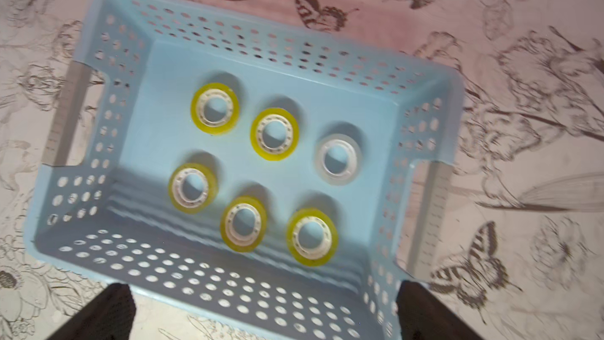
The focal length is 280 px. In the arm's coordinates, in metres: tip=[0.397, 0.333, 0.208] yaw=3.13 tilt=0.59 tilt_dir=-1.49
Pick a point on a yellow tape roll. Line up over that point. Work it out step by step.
Yellow tape roll: pixel (190, 205)
Where the gripper would land: (276, 218)
Offset right in the picture: about -0.086 m
Offset up in the picture: about 0.012 m
Picture right, in the arm's axes = (cos(yaw), sin(yaw)) = (cos(3.13), sin(3.13)) = (-1.000, 0.012)
Picture up, in the arm's axes = (-sin(yaw), cos(yaw)) = (-0.012, -1.000)
Move = offset right * picture right + offset up * picture up = -0.086 * (-1.000, 0.012) + 0.012 * (-0.012, -1.000) = (0.086, -0.013) m
New position = tip + move = (0.397, 0.333) + (0.086, -0.013) = (0.483, 0.320) m
Distance to move = sqrt(0.086^2 + (-0.013)^2) = 0.087 m
Lined up already (within 0.02 m)? 0.087 >= 0.02, so no
